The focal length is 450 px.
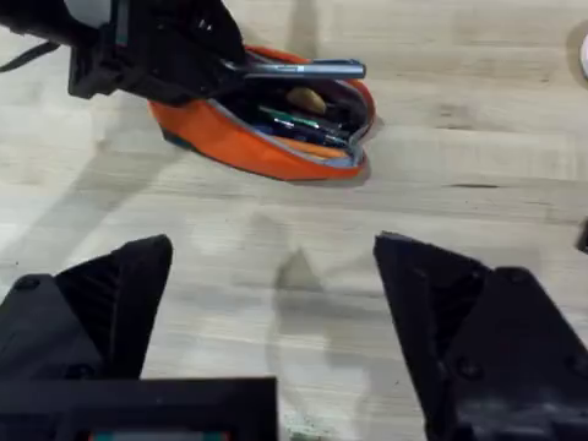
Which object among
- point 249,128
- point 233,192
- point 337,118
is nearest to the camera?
point 249,128

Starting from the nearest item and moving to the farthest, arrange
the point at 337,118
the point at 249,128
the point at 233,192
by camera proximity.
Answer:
the point at 249,128 → the point at 337,118 → the point at 233,192

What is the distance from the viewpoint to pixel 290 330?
460 millimetres

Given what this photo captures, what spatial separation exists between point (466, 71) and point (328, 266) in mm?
248

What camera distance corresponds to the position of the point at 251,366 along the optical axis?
1.505 feet

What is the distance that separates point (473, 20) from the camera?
47.9cm

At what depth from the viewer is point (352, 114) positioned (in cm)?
43.9

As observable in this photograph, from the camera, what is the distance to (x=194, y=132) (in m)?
0.440

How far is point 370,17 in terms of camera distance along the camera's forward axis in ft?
1.600

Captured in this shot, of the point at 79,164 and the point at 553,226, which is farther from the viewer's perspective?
the point at 79,164

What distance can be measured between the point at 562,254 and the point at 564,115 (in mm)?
139

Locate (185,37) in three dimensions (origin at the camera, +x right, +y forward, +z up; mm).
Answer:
(-72, 293, 122)

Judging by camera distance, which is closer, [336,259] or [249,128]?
[249,128]

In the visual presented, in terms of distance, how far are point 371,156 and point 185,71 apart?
9.39 inches

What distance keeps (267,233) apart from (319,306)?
3.63 inches

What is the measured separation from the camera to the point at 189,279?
47.2 centimetres

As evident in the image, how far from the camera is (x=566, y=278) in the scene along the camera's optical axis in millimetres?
447

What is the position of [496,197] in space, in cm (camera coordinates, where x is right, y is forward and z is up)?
(20.2, 46.0, 2.3)

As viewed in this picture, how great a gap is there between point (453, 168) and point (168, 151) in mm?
303

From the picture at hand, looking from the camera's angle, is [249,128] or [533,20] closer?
[249,128]

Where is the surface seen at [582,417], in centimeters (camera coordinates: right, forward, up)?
(6.2, 10.1, -4.2)

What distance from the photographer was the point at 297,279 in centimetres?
46.5

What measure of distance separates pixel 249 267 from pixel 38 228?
0.800 feet
